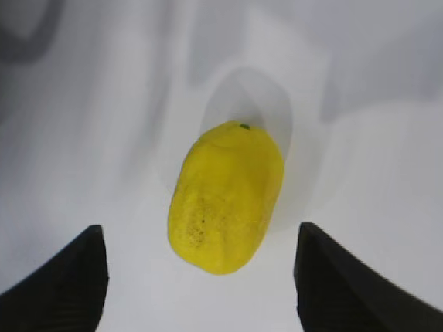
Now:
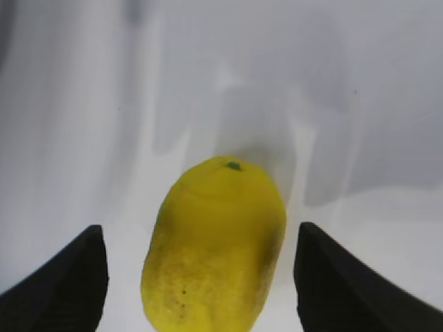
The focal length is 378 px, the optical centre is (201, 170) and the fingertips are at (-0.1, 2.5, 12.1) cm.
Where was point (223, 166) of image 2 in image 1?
[235, 126]
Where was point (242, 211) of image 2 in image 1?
[251, 158]
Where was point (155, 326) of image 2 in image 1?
[177, 251]
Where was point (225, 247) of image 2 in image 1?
[237, 185]
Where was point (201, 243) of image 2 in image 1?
[218, 182]
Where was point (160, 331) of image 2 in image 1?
[181, 256]
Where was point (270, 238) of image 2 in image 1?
[272, 181]
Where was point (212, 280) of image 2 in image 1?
[225, 211]
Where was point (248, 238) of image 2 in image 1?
[254, 180]
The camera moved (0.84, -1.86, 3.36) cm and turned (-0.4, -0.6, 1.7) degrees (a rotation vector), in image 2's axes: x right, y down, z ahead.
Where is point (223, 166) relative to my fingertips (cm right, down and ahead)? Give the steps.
In image 1: (235, 126)
Lens distortion: small
Without the rotation = (235, 126) rotated by (0.4, 0.6, -1.7) degrees = (238, 122)
Shift in y = 122 - 166 = -44 px
Pixels from centre = 122 - 170 = -48 px
Depth = (focal length · move down - pixels from centre · move ahead) / shift = (378 · (-1.86) - (-48) · 3.36) / (-44) = (-703.08 - (-161.28)) / (-44) = -541.8 / (-44) = 12.3 cm
Right of the camera = (x - centre x) · depth / focal length = (223 - 201) · 12.3 / 378 = 0.7 cm
Down from the camera = (y - centre y) · depth / focal length = (166 - 170) · 12.3 / 378 = -0.1 cm
From the fingertips = (right, down, depth) - fingertips = (0.7, -0.1, 12.3) - (-0.1, 2.5, 12.1) = (0.8, -2.6, 0.2) cm
Is that point where the fingertips would close? no
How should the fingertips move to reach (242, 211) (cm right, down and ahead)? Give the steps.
In image 1: (251, 158)
Lens distortion: small
Without the rotation = (251, 158) rotated by (0.4, 0.6, -1.7) degrees = (255, 154)
Shift in y = 154 - 211 = -57 px
Pixels from centre = 154 - 170 = -16 px
Depth = (focal length · move down - pixels from centre · move ahead) / shift = (378 · (-1.86) - (-16) · 3.36) / (-57) = (-703.08 - (-53.76)) / (-57) = -649.32 / (-57) = 11.4 cm
Right of the camera = (x - centre x) · depth / focal length = (242 - 201) · 11.4 / 378 = 1.2 cm
Down from the camera = (y - centre y) · depth / focal length = (211 - 170) · 11.4 / 378 = 1.2 cm
From the fingertips = (right, down, depth) - fingertips = (1.2, 1.2, 11.4) - (-0.1, 2.5, 12.1) = (1.3, -1.3, -0.7) cm
Is that point where the fingertips would close? maybe
